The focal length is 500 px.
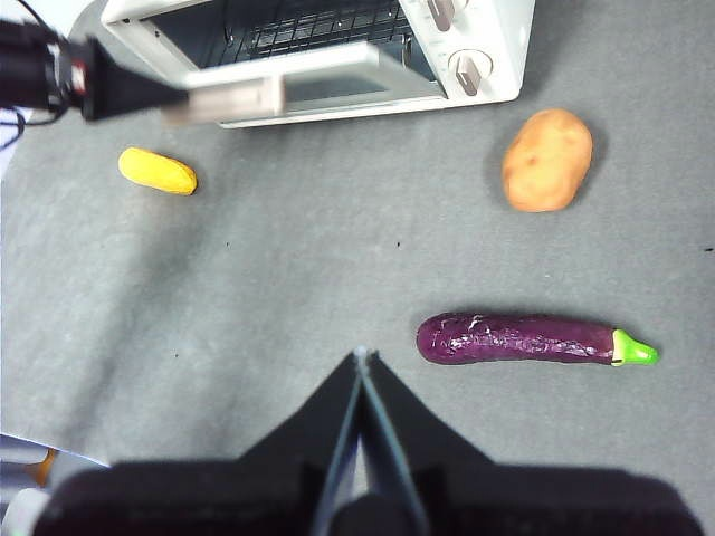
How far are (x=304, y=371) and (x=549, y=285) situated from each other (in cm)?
23.7

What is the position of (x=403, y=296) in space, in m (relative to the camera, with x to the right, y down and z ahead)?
(0.035, 0.028, 0.467)

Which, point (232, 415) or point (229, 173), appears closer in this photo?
point (232, 415)

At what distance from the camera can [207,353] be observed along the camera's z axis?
54.3 cm

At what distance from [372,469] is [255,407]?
1.363 feet

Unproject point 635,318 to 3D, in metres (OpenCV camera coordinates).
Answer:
(0.201, 0.039, 0.379)

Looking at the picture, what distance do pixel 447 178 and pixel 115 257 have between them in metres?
0.45

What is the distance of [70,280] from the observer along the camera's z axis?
2.256 ft

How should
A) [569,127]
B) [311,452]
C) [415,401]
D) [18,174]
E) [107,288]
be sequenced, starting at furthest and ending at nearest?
[18,174], [107,288], [569,127], [415,401], [311,452]

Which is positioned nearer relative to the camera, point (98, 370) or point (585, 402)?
point (585, 402)

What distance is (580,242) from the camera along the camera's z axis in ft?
1.36

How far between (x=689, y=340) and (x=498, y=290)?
14.0 cm

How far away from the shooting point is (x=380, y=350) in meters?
0.46

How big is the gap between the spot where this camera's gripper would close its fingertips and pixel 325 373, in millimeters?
350

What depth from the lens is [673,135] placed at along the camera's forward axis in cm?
41.4

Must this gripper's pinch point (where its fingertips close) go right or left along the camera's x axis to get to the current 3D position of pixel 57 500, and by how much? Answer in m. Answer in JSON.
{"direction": "left", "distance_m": 0.032}

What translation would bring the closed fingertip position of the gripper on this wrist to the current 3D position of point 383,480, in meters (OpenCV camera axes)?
(0.003, 0.014, -0.039)

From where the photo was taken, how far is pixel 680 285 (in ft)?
1.23

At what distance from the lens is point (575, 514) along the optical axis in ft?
0.17

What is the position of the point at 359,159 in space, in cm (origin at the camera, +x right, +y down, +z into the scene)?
(-0.8, -11.7, 54.9)

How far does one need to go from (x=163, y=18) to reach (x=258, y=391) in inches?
14.88

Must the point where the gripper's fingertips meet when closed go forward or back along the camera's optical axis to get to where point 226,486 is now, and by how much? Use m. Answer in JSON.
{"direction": "back", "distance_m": 0.080}

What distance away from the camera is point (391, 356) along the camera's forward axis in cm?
45.1

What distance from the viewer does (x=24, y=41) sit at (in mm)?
371

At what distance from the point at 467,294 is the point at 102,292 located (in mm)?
478

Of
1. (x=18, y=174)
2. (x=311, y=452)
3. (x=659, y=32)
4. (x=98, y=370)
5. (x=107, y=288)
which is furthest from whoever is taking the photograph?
(x=18, y=174)

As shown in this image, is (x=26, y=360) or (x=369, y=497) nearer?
(x=369, y=497)
